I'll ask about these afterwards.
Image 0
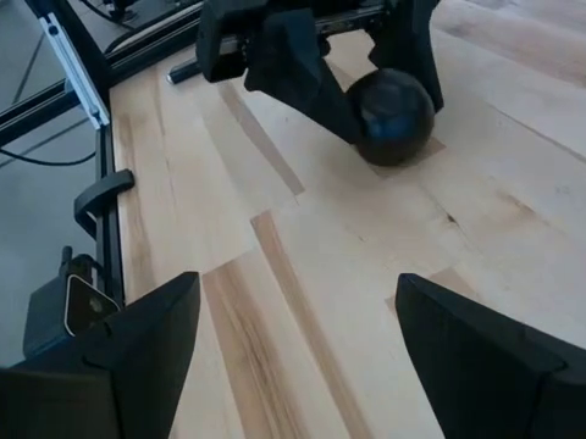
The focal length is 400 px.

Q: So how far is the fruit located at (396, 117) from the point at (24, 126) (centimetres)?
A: About 52.4 cm
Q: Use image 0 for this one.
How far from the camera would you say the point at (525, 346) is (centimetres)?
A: About 6.9 cm
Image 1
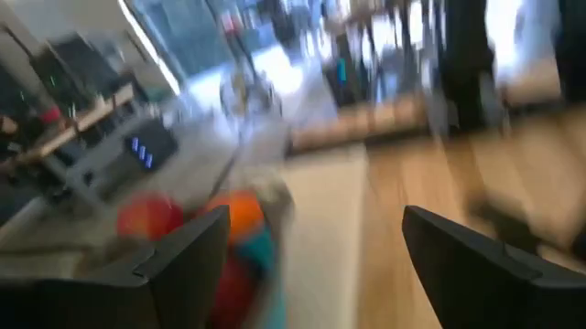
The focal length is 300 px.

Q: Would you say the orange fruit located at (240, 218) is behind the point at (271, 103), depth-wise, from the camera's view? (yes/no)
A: No
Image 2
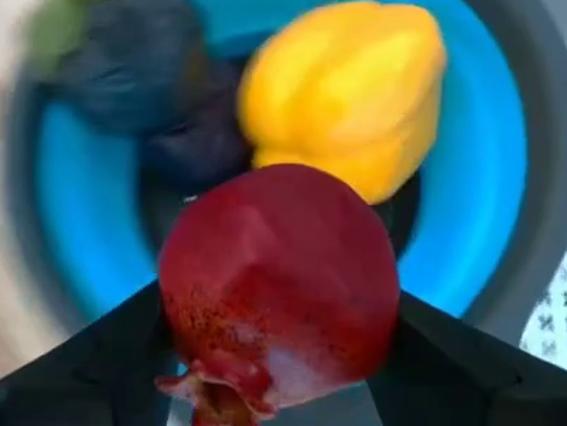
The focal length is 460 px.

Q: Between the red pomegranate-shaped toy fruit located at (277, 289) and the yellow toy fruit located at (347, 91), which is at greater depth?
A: The yellow toy fruit
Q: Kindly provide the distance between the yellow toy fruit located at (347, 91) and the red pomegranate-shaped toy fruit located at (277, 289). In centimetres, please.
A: About 9.9 cm
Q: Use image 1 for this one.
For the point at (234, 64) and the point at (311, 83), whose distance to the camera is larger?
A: The point at (234, 64)
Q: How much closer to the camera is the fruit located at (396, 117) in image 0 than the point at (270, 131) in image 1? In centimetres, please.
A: 274.4 cm
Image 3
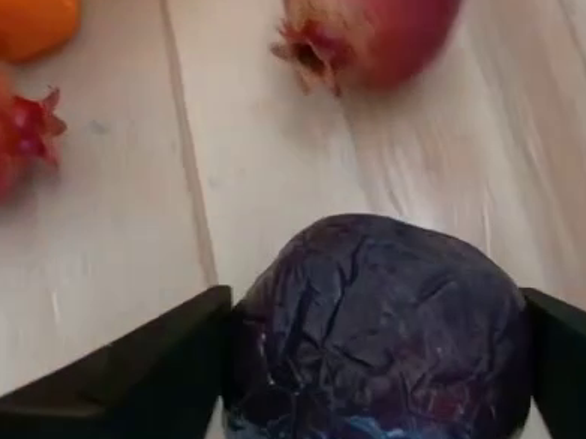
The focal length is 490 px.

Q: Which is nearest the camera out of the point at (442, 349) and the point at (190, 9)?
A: The point at (442, 349)
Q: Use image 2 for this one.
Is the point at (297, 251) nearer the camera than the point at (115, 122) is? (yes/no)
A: Yes
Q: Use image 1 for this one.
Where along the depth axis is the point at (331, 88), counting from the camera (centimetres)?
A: About 245.4 cm
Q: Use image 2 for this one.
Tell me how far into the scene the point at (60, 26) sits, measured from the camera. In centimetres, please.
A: About 13.5 cm
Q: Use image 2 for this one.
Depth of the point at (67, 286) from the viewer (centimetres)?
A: About 15.9 cm
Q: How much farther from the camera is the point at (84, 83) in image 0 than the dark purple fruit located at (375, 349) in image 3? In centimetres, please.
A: 38.2 cm
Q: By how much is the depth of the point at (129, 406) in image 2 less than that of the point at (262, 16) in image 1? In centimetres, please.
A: 371.0 cm
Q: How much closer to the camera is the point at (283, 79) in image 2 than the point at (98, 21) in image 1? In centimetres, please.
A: 349.9 cm
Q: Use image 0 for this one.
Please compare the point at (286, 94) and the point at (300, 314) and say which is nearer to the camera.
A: The point at (300, 314)
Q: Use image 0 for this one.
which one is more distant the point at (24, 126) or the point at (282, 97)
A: The point at (24, 126)
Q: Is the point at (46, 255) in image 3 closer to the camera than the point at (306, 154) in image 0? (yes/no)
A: Yes
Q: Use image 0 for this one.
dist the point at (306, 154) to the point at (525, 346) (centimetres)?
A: About 24.0 cm
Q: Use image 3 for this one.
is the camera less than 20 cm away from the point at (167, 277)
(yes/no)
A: Yes
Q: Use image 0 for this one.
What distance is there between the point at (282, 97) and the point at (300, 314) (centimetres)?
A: About 13.2 cm
